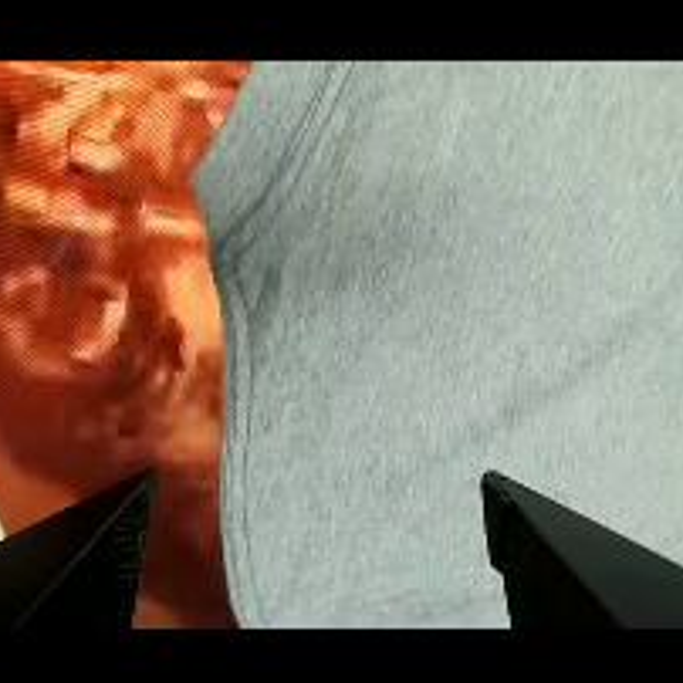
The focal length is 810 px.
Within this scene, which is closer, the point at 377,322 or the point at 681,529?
the point at 377,322

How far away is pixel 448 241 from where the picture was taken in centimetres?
30.8

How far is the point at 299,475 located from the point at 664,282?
188 mm

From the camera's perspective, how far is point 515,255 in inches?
12.81

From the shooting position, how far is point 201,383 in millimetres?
288

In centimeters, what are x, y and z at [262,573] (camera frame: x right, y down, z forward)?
(-3.3, 9.5, 33.1)

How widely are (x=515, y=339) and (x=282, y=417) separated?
10.5cm

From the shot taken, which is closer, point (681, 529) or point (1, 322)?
point (1, 322)

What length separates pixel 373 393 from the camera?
0.320 metres

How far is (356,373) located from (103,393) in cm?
9.5

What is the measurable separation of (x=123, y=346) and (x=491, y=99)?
0.512 ft

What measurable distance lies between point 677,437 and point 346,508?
189 mm

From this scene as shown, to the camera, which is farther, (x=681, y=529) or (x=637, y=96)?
(x=681, y=529)

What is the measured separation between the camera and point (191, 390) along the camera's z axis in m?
0.288

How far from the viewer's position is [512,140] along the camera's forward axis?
304mm

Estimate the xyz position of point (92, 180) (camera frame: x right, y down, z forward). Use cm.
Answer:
(-7.6, -4.9, 24.7)

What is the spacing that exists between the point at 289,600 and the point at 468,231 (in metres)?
0.170

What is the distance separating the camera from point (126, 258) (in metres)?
0.260

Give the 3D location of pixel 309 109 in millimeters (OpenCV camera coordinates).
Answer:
(-10, -75, 265)

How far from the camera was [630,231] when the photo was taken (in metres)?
0.350

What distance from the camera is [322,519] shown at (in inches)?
13.11
